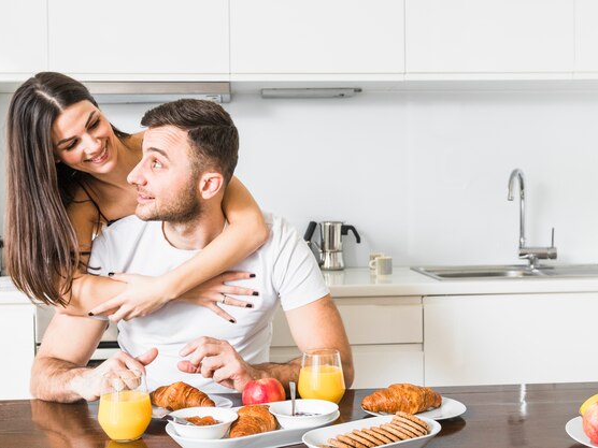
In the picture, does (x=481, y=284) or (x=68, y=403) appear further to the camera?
(x=481, y=284)

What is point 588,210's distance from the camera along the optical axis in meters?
3.55

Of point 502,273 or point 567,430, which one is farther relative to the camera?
point 502,273

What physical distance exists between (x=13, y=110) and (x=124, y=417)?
0.97 meters

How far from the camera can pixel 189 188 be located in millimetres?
1962

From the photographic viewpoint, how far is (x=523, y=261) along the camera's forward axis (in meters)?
3.53

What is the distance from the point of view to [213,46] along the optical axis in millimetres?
3070

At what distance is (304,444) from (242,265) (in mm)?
770

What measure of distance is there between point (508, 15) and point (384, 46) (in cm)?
49

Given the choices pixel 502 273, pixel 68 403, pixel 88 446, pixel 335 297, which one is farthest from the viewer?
pixel 502 273

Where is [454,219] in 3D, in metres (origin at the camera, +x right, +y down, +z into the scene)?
(0.66, -0.02, 3.53)

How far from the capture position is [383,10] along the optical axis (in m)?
3.11

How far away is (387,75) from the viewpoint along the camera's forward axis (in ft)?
10.3

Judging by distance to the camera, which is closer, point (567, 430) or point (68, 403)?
point (567, 430)

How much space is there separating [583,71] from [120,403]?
2460 mm

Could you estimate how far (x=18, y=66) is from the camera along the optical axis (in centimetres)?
303

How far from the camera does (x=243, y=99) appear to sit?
3434 mm

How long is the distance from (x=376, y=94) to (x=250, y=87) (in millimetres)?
557

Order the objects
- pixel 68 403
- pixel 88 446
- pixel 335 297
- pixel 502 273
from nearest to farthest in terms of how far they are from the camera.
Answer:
1. pixel 88 446
2. pixel 68 403
3. pixel 335 297
4. pixel 502 273

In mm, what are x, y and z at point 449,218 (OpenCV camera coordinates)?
(633, -23, 3527)

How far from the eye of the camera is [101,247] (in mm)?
2104

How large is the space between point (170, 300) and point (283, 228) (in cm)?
33

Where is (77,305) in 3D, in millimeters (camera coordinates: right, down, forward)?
(-522, 193, 1977)
